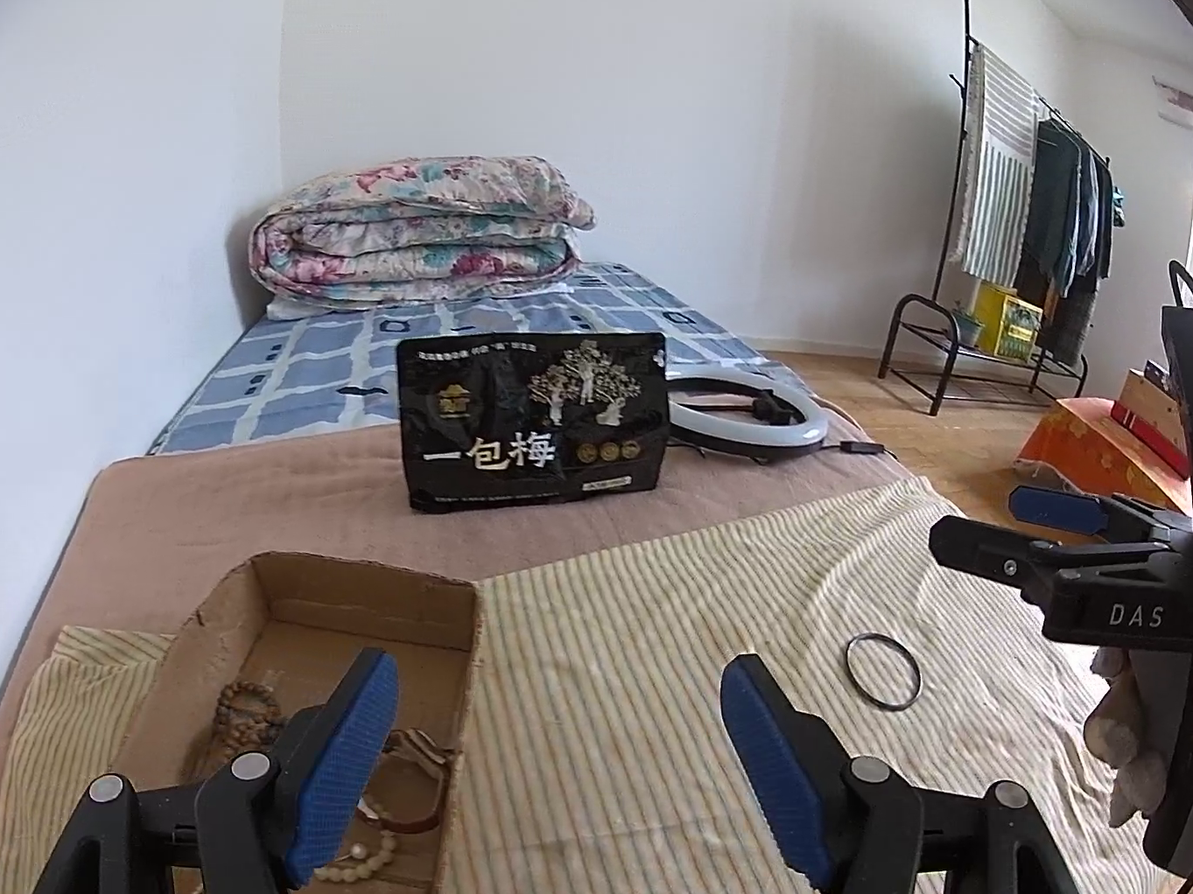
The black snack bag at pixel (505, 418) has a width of 15 centimeters.
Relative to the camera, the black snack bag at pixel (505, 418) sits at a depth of 45 centimeters.
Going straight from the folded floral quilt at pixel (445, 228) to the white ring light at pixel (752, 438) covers 82 centimeters.
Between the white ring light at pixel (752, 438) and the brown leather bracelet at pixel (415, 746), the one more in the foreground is the brown leather bracelet.
